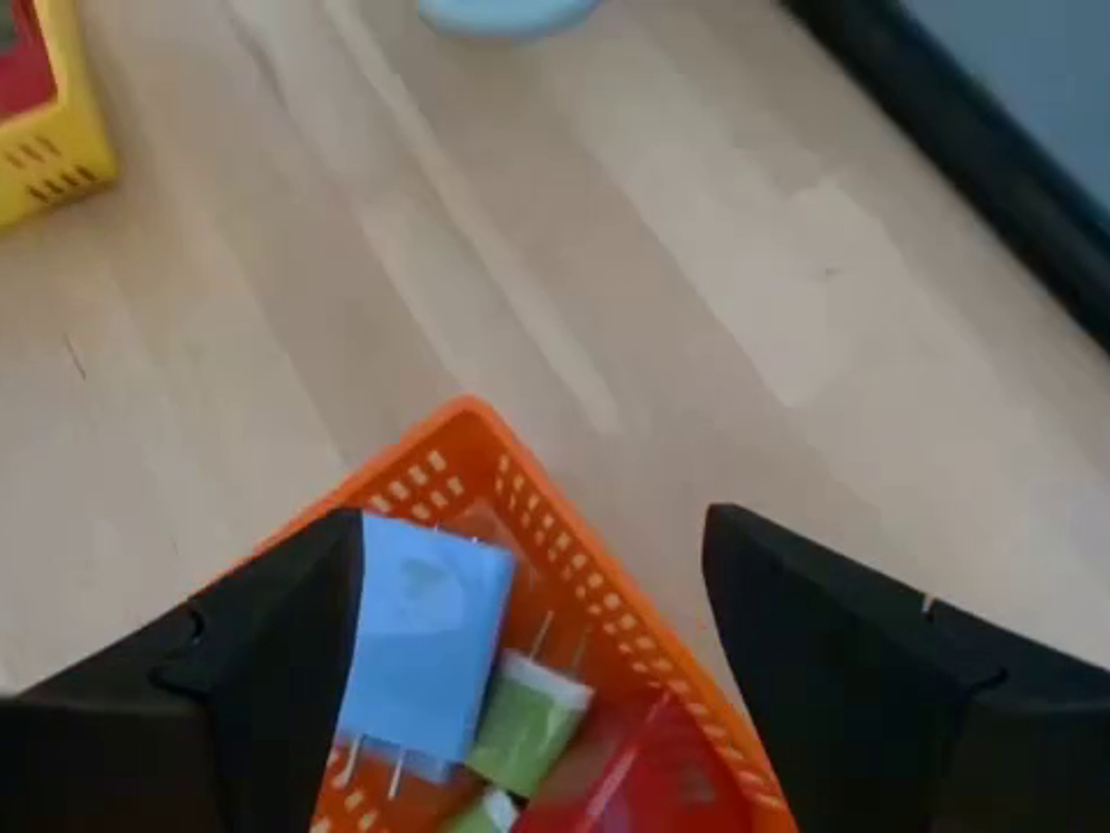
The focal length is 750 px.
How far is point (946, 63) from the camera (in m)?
0.267
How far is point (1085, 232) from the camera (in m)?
0.247
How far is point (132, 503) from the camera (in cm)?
27.1
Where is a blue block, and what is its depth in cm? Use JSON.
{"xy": [435, 586], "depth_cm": 19.5}
